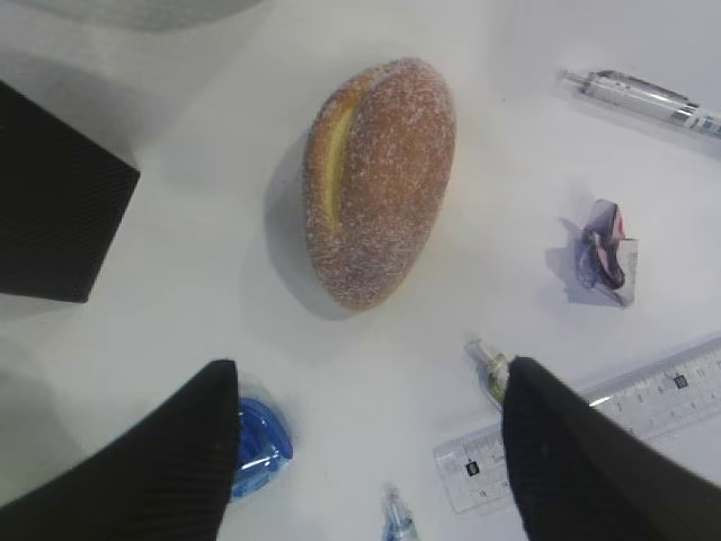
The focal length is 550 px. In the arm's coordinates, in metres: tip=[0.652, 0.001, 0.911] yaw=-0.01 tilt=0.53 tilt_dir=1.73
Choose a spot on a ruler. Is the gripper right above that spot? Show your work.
Ruler: pixel (669, 395)
Going straight down, the gripper lands at: (397, 366)
Gap right in the image ~ 0.120 m
Gap up in the image ~ -0.010 m
Image right, in the arm's axes = (cos(yaw), sin(yaw)) = (cos(-0.01), sin(-0.01)) = (1.000, -0.010)
Image up, in the arm's axes = (-sin(yaw), cos(yaw)) = (0.010, 1.000)
Move = gap right * image right + gap up * image up = 0.120 * (1.000, -0.010) + (-0.010) * (0.010, 1.000) = (0.120, -0.011) m
New position = tip + move = (0.652, 0.001) + (0.120, -0.011) = (0.772, -0.010) m
Length of the move = sqrt(0.120**2 + (-0.011)**2) = 0.121 m
Lined up (within 0.02 m)? 0.121 >= 0.02, so no
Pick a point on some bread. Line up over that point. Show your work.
Bread: pixel (381, 141)
Going straight down, the gripper lands at: (397, 366)
Gap right in the image ~ -0.004 m
Gap up in the image ~ 0.088 m
Image right, in the arm's axes = (cos(yaw), sin(yaw)) = (cos(-0.01), sin(-0.01)) = (1.000, -0.010)
Image up, in the arm's axes = (-sin(yaw), cos(yaw)) = (0.010, 1.000)
Move = gap right * image right + gap up * image up = -0.004 * (1.000, -0.010) + 0.088 * (0.010, 1.000) = (-0.003, 0.088) m
New position = tip + move = (0.652, 0.001) + (-0.003, 0.088) = (0.649, 0.089) m
Length of the move = sqrt((-0.003)**2 + 0.088**2) = 0.088 m
Lined up already (within 0.02 m)? 0.088 >= 0.02, so no
